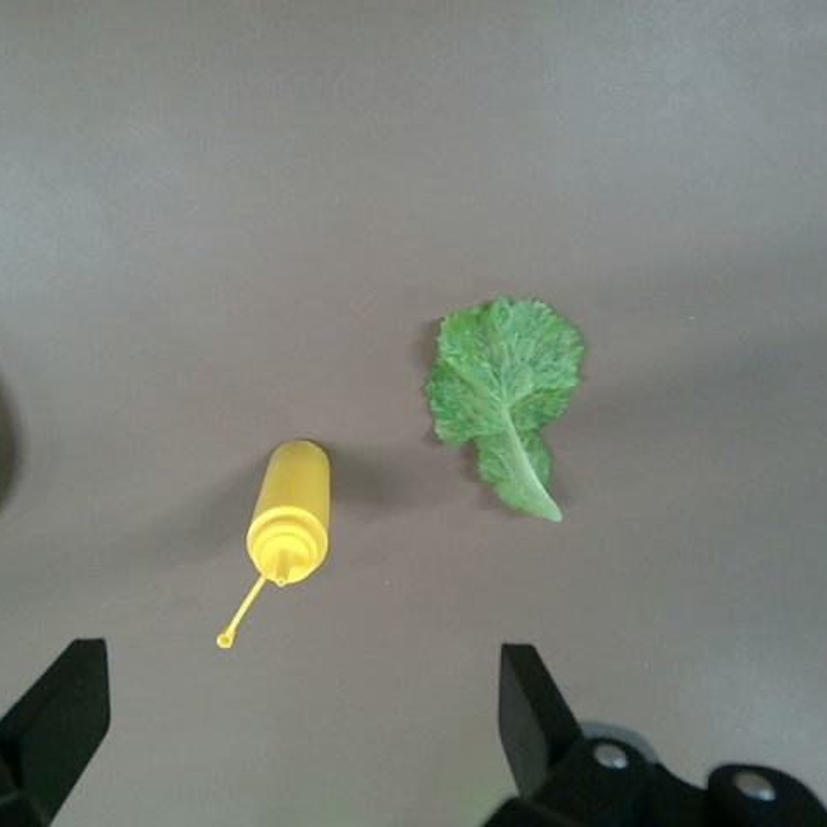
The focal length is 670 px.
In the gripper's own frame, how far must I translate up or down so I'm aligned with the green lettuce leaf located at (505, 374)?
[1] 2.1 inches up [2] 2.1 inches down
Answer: [1] 2.1 inches up
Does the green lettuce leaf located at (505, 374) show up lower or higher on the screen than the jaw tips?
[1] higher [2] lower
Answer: [1] higher
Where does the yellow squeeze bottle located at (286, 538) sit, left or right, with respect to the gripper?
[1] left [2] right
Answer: [1] left
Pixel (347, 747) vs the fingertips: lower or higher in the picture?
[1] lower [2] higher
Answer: [1] lower
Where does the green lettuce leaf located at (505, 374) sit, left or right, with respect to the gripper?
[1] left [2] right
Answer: [2] right
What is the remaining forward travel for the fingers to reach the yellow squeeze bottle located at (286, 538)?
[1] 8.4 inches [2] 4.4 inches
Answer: [1] 8.4 inches
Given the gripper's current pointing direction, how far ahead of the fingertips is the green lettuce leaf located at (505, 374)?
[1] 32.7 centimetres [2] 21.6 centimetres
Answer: [1] 32.7 centimetres
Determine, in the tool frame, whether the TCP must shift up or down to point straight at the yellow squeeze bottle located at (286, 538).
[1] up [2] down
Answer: [2] down
